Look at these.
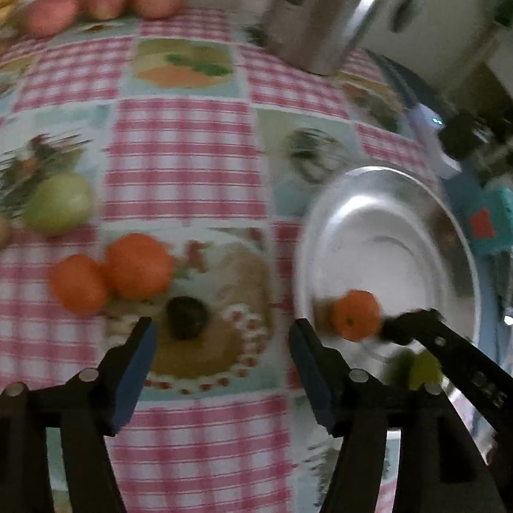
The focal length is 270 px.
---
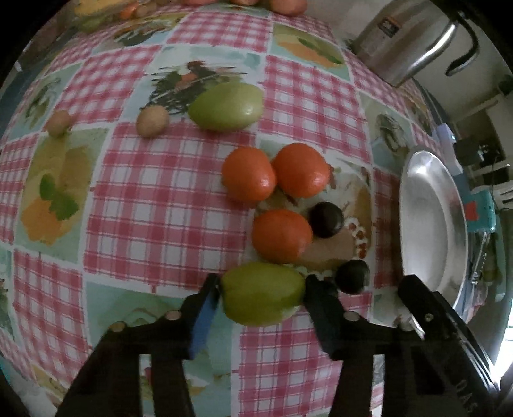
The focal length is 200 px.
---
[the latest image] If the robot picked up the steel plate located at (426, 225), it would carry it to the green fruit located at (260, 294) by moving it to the left in the frame.
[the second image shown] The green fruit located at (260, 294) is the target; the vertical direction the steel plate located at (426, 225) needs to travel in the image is down.
